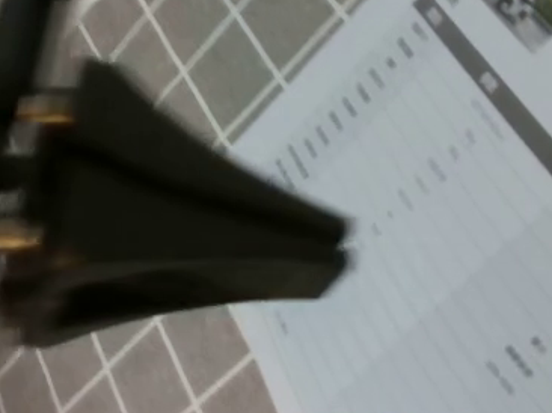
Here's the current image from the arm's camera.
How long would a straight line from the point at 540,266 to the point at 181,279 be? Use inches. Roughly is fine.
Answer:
6 in.
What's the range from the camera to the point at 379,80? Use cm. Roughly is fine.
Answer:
37 cm.
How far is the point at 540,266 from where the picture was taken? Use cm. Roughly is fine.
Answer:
31 cm.
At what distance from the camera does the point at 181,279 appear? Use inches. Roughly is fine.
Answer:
8 in.
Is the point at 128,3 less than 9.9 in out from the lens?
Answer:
No.
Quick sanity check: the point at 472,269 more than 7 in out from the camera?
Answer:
Yes.
